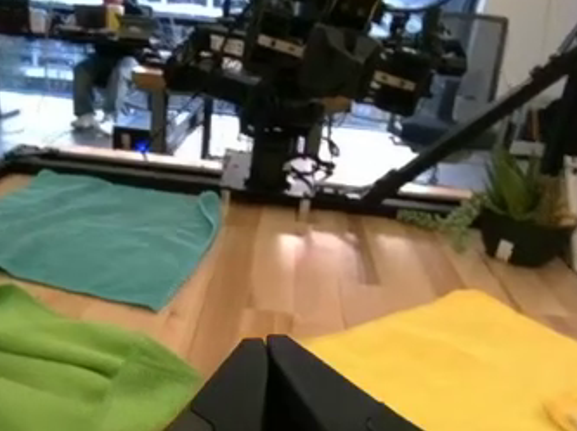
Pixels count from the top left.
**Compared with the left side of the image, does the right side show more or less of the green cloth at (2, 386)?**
Less.

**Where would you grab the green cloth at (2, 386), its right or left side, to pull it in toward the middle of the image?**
Right.

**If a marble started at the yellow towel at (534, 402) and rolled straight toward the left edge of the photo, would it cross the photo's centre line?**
Yes.

